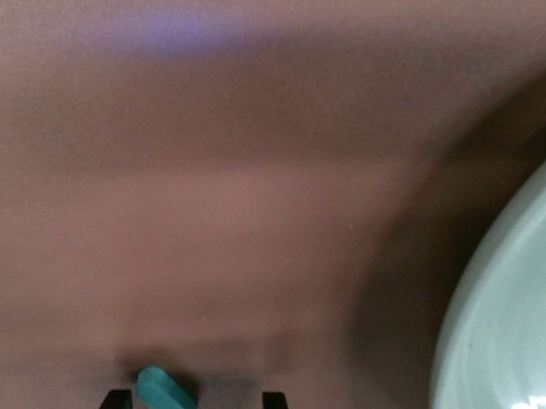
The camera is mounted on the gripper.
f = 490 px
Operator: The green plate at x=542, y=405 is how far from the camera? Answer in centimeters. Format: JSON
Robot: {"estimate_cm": 16.8}
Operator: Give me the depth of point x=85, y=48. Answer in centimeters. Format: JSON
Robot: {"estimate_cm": 11.6}
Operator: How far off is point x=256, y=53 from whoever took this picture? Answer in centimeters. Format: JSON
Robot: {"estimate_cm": 12.2}
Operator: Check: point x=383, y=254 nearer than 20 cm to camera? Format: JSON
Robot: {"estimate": true}
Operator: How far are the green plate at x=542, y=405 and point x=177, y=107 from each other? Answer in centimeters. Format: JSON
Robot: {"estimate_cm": 15.5}
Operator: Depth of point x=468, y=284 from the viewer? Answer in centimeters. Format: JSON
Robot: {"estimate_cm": 12.4}
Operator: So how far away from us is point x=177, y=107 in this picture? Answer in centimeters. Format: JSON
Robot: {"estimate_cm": 12.4}
